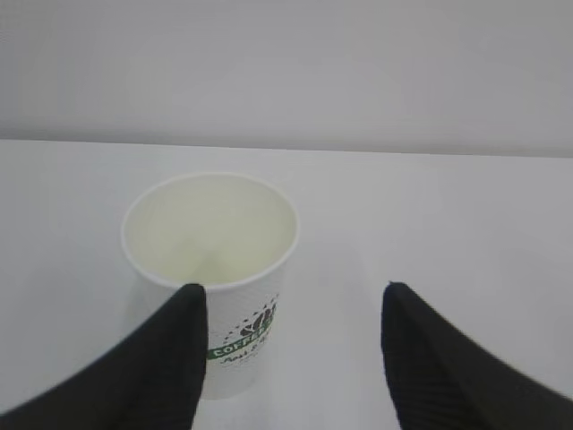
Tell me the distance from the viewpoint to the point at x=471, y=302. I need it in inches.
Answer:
13.3
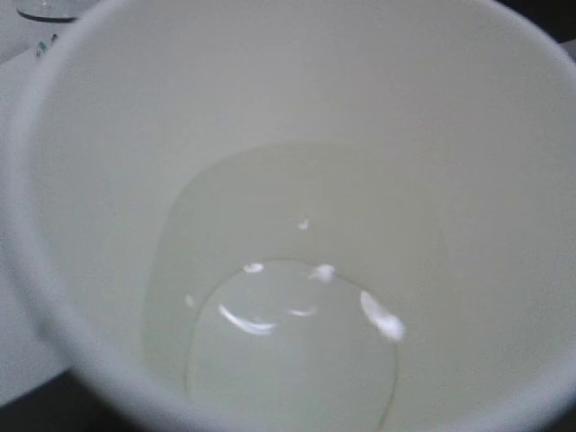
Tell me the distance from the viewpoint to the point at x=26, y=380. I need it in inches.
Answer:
8.0
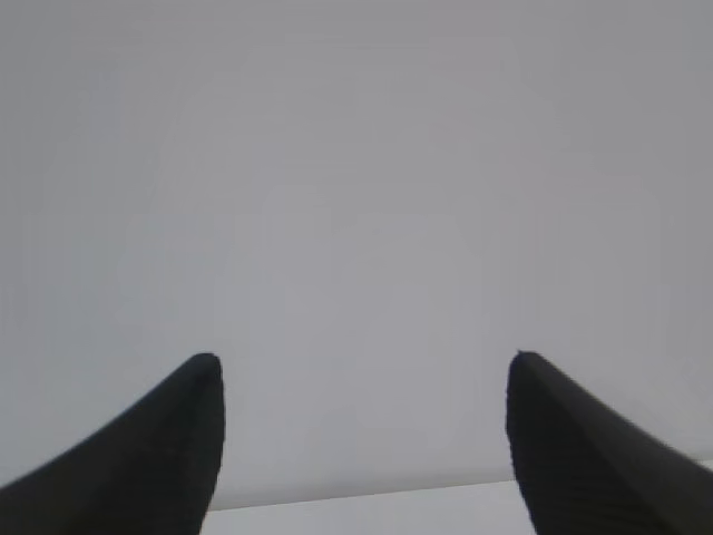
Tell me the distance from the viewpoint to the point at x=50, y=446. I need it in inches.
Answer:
17.4
